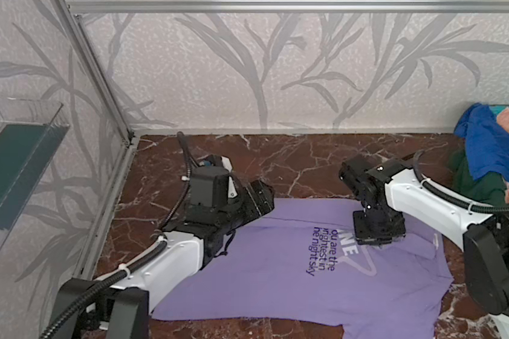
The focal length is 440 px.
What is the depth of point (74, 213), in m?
1.042
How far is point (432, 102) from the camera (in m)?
1.224
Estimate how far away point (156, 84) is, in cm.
115.9
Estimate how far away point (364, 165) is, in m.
0.841
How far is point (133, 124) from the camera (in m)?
1.254
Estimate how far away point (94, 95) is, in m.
1.137
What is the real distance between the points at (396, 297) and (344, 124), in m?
0.532
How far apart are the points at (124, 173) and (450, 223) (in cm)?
90.0
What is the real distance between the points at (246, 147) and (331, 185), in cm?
26.4
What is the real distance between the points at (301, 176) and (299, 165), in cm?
4.0
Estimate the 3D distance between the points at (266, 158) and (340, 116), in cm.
24.0
